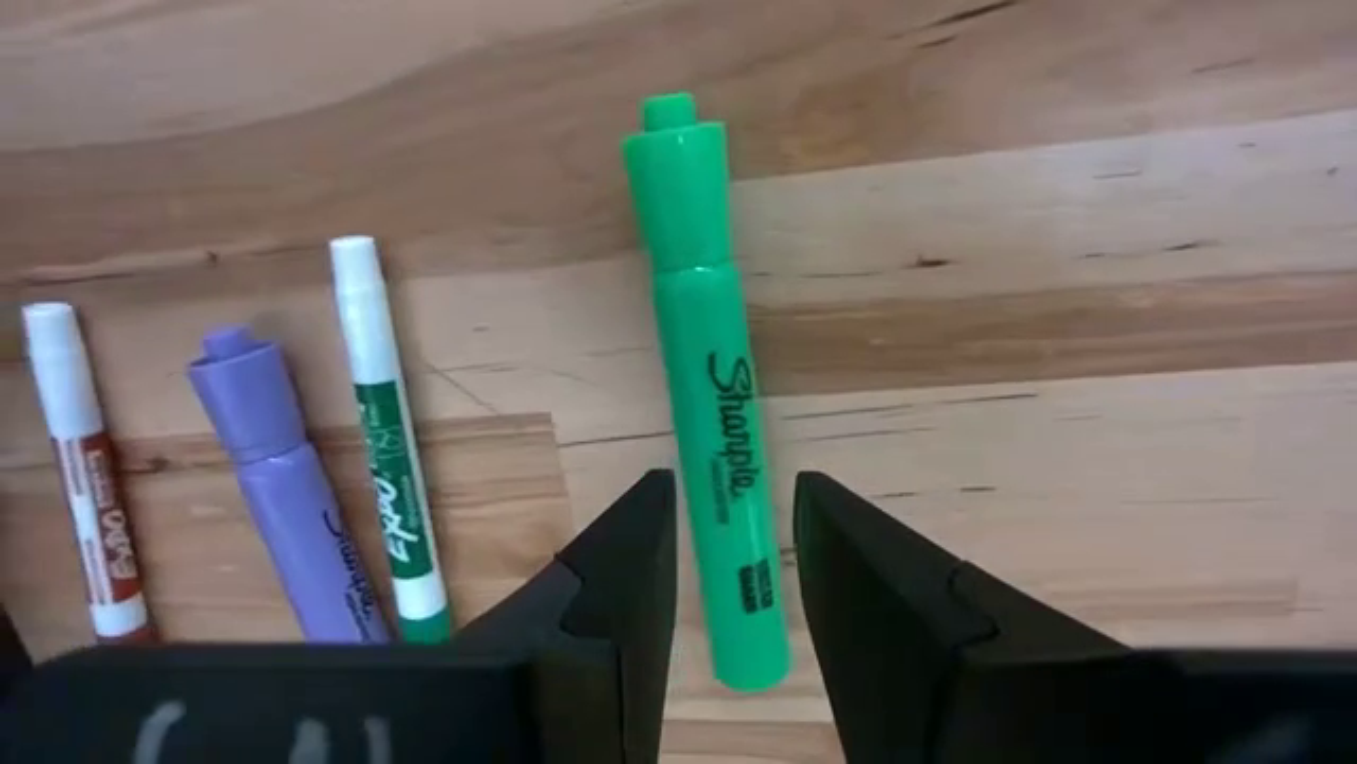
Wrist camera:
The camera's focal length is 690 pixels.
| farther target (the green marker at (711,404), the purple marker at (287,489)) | the purple marker |
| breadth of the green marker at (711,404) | 1.6 centimetres |
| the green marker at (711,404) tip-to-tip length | 11.6 centimetres |
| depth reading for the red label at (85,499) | 17.1 centimetres |
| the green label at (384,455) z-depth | 15.1 centimetres |
